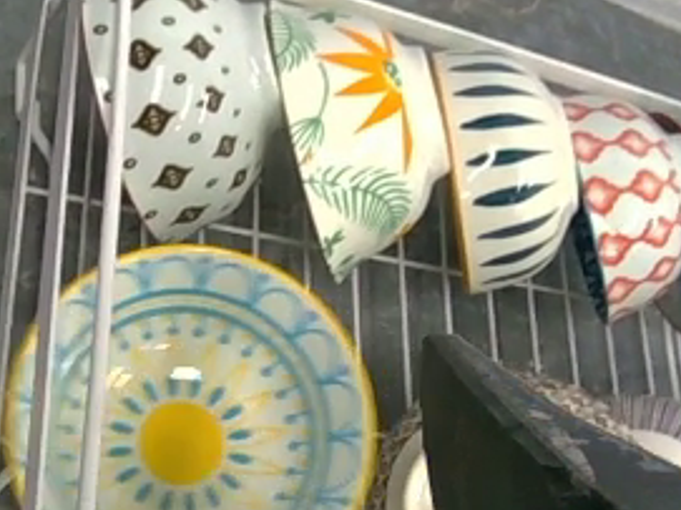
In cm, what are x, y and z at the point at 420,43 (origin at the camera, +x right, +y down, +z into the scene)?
(3.5, -9.4, 44.4)

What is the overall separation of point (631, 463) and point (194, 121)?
0.26 metres

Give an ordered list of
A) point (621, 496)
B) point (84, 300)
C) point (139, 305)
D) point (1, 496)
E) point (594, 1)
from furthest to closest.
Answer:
1. point (594, 1)
2. point (1, 496)
3. point (139, 305)
4. point (84, 300)
5. point (621, 496)

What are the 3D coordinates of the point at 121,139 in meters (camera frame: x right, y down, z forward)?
(-0.068, -0.036, 0.296)

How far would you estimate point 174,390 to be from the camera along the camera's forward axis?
36.7 cm

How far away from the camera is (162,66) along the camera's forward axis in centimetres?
32.8

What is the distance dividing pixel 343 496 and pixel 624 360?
0.30 meters

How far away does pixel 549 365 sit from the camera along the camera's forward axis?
1.857 ft

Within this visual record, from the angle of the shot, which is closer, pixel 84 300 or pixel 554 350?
pixel 84 300

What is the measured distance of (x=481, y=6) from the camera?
63.9 centimetres

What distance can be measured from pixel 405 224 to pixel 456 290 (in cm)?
15.6

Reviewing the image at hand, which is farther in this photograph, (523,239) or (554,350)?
(554,350)

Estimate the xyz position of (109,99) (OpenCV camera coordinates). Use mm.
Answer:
(-78, -53, 324)

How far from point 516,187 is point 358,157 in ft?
0.26

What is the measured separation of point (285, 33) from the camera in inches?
14.61

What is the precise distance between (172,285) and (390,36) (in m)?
0.13

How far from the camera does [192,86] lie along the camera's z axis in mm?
332

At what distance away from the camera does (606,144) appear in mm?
452

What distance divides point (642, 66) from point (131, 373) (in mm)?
485

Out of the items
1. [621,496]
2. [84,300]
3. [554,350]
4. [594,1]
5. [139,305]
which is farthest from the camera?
[594,1]

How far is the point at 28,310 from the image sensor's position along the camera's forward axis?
408 mm

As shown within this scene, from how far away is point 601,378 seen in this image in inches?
23.07

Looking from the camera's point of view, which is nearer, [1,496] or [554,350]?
[1,496]
